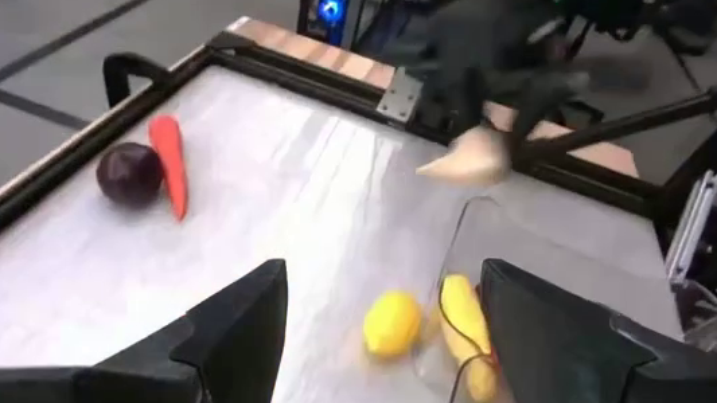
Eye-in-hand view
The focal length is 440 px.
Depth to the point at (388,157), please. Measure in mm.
The distance between the lens and the point at (388,157) is 627 mm.
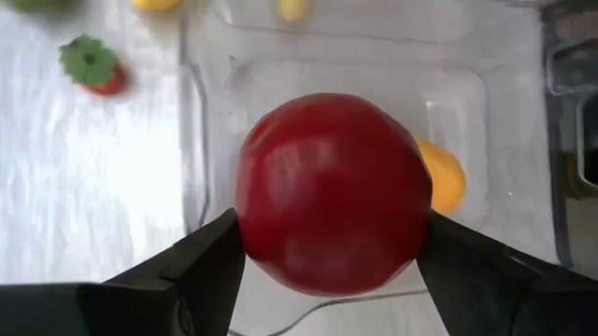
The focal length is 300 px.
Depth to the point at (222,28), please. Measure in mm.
The distance between the lens and the point at (222,28) is 227 mm.
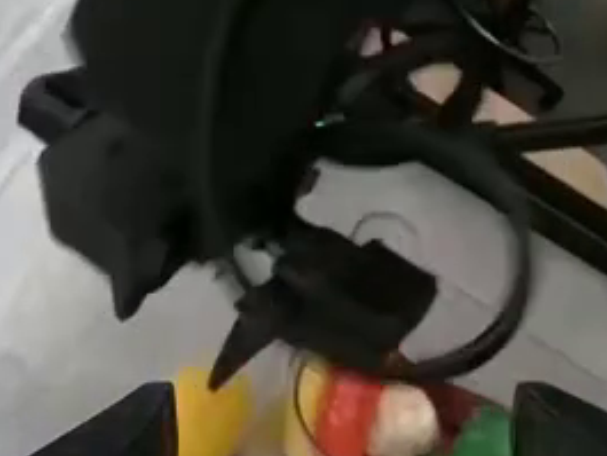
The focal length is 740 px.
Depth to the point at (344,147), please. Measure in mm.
The distance between the lens and the point at (344,147) is 261 mm.
